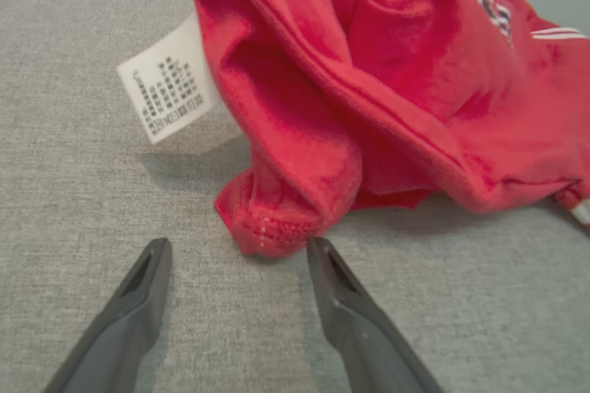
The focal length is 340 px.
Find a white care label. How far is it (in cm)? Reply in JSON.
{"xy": [166, 75], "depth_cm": 9.8}
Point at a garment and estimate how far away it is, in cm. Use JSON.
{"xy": [409, 85], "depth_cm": 10.9}
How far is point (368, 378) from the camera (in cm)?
6.6
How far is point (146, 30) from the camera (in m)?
0.188
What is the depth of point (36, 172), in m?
0.119
